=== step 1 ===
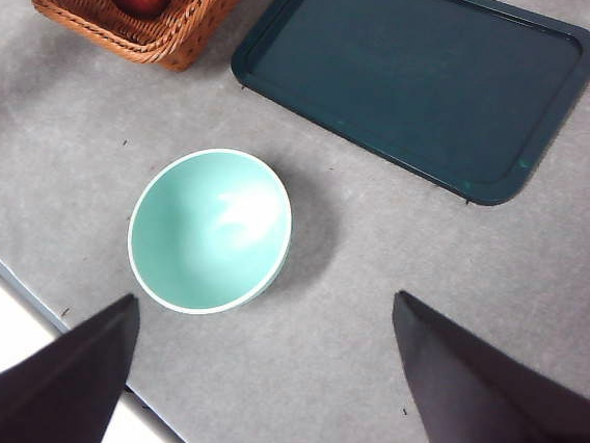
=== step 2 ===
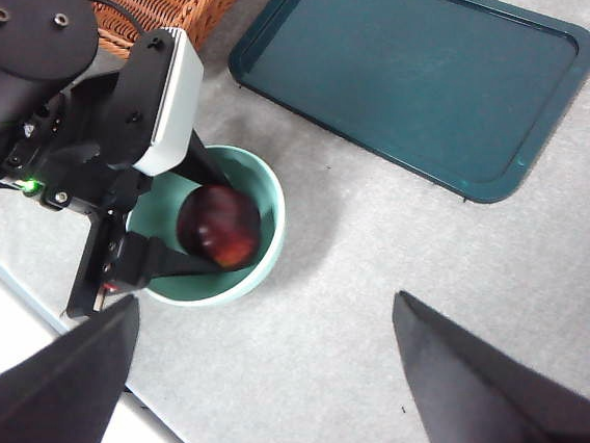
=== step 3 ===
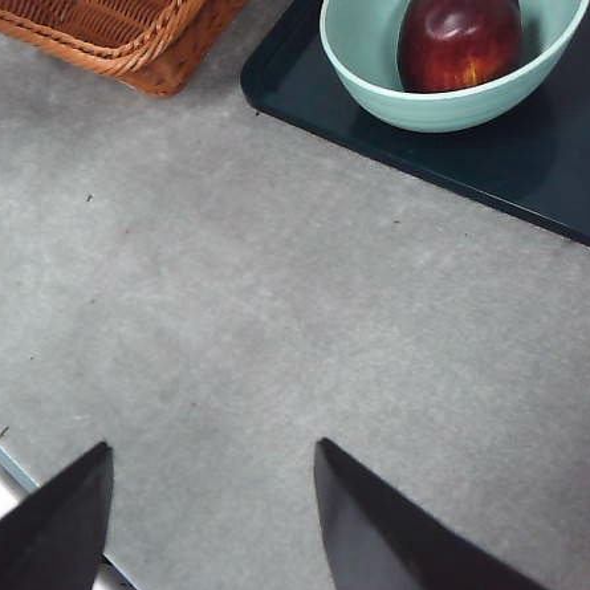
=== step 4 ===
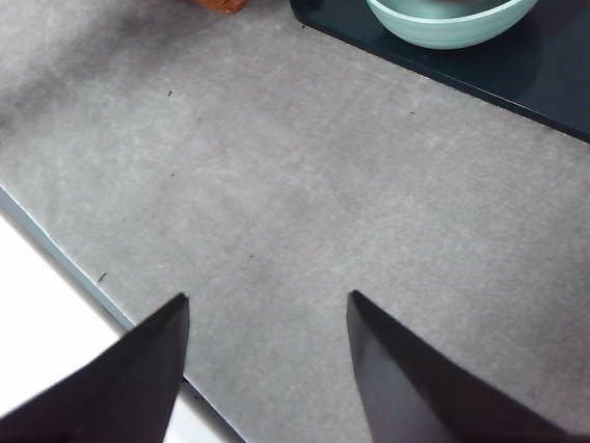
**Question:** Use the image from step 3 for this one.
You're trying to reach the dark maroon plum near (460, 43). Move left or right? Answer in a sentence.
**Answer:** Relative to the gripper, the dark maroon plum near (460, 43) is on the right.

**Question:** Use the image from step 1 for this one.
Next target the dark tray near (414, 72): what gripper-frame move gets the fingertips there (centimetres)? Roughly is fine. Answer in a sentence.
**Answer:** Your fingertips get to the dark tray near (414, 72) if you move the hand 12cm right, 3cm up and 29cm forward.

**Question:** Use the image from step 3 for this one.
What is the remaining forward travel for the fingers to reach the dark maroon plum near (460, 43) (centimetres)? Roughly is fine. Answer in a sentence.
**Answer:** The remaining forward travel before the fingers are even with the dark maroon plum near (460, 43) is 20cm.

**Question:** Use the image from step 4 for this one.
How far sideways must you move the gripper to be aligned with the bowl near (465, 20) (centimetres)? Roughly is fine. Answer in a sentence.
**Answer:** To be in line with the bowl near (465, 20), the fingertips should slide 11cm right.

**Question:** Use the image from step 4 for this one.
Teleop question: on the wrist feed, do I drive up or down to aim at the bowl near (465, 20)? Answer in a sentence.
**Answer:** As shown by the wrist cam, the gripper reaches the bowl near (465, 20) in aim by moving up.

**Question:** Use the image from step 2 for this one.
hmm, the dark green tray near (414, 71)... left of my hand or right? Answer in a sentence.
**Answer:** The dark green tray near (414, 71) is positioned to the gripper's right.

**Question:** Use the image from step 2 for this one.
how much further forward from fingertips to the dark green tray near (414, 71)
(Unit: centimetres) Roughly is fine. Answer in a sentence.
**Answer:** In the gripper's forward direction, the gap from the tips to the dark green tray near (414, 71) measures 29cm.

